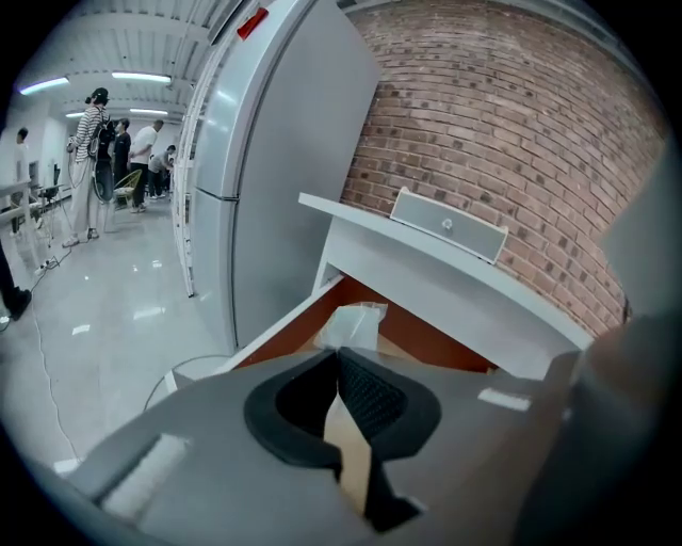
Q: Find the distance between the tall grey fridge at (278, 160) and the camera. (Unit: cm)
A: approx. 41.0 cm
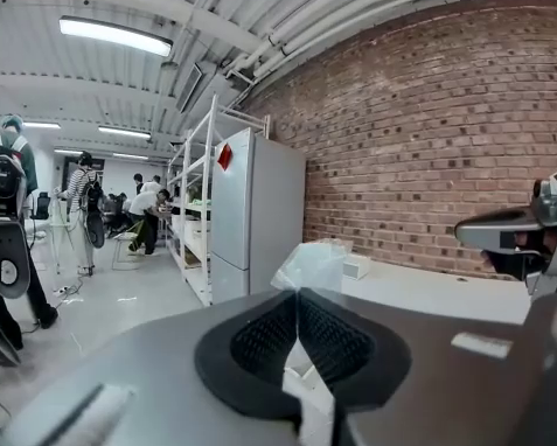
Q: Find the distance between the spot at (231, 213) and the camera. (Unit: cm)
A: approx. 110.1 cm
